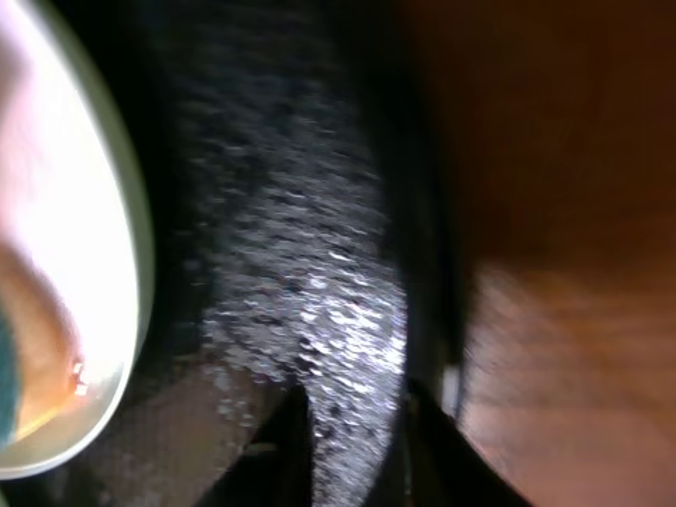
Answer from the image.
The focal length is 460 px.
Give me the range from the camera to the mint plate.
11.8 cm

